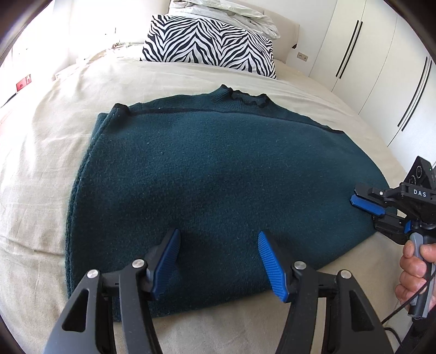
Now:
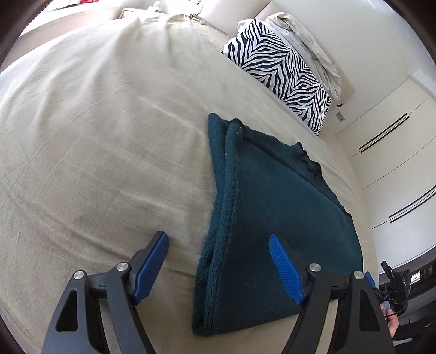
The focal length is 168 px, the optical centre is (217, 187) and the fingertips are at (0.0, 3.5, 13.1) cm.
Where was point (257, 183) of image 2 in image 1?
[133, 145]
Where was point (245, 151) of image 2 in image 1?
[128, 125]
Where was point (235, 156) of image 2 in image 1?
[101, 135]
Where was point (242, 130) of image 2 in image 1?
[121, 110]
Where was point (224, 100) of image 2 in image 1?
[121, 98]
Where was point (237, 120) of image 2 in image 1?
[117, 104]
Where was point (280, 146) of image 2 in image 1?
[191, 99]
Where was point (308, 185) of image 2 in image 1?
[242, 116]
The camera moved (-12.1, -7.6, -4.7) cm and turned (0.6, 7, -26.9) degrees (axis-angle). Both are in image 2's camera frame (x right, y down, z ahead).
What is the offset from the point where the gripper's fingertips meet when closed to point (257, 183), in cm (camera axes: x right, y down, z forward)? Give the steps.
Same point in image 1: (133, 145)
Lens distortion: large, but it mostly cancels out here
Without the rotation = (133, 145) rotated by (-0.6, -7, 26.9) degrees = (137, 104)
Parallax in x = 137 - 257 = -120 px
Pixels from centre = 137 - 217 = -80 px
Depth = (focal length · move right - pixels from centre · move ahead) / parallax = (168 · (-12.1) - (-80) · (-4.7)) / (-120) = (-2032.8 - 376) / (-120) = -2408.8 / (-120) = 20.1 cm
Right of the camera = (x - centre x) · depth / focal length = (257 - 217) · 20.1 / 168 = 4.8 cm
Down from the camera = (y - centre y) · depth / focal length = (183 - 187) · 20.1 / 168 = -0.5 cm
Offset = (right, down, depth) - fingertips = (4.8, -0.5, 20.1) - (0.0, 3.5, 13.1) = (4.8, -4.0, 7.0) cm
Would closing now pinch that exact spot? no
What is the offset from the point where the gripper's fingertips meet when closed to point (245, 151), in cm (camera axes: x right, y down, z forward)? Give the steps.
Same point in image 1: (128, 125)
Lens distortion: too large to triangulate
Depth ≈ 21.1 cm
Right of the camera = (x - centre x) · depth / focal length = (245 - 217) · 21.1 / 168 = 3.5 cm
Down from the camera = (y - centre y) · depth / focal length = (151 - 187) · 21.1 / 168 = -4.5 cm
Offset = (right, down, depth) - fingertips = (3.5, -4.5, 21.1) - (0.0, 3.5, 13.1) = (3.5, -8.0, 8.0) cm
Would closing now pinch that exact spot? no
